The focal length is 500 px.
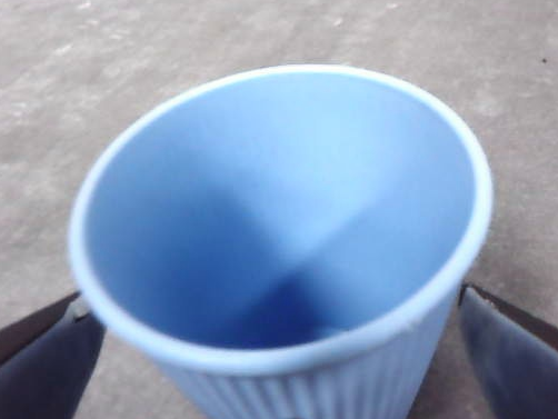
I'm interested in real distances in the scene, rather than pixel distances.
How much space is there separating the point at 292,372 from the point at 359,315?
102 millimetres

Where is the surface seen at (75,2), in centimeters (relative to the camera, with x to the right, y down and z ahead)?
(-19.2, -19.5, 47.3)

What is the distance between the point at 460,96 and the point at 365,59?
7.3cm

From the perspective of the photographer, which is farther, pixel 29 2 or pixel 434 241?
pixel 29 2

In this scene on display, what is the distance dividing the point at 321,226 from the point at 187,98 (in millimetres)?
57

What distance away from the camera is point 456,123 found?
105 millimetres

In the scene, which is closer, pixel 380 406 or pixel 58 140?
pixel 380 406

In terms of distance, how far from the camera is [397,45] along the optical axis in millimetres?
333

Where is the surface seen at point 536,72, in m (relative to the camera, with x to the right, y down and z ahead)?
(0.149, -0.079, 0.288)

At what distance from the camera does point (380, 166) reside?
5.12 inches

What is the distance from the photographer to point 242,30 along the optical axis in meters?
0.383

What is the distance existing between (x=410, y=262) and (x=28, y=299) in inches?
6.90

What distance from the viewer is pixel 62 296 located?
0.740 ft

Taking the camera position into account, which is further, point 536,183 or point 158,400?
point 536,183

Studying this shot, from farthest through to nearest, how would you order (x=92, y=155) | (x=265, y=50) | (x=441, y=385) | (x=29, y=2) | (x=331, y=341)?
(x=29, y=2) > (x=265, y=50) > (x=92, y=155) > (x=441, y=385) > (x=331, y=341)

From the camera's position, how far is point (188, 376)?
0.263 ft

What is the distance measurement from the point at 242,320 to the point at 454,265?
9.8cm

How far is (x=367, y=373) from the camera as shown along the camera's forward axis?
0.082m

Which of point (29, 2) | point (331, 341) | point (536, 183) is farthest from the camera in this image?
point (29, 2)

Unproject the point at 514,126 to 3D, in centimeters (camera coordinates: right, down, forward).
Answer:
(12.2, -4.3, 25.9)

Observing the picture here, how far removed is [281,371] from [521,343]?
5.9cm

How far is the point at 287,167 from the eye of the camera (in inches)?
5.61

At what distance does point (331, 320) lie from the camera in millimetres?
181
